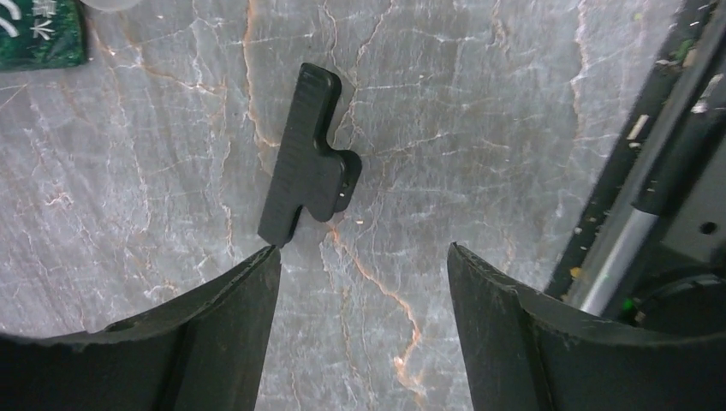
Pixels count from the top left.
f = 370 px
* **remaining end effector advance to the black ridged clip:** 5.1 cm
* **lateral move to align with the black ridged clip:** left 2.4 cm
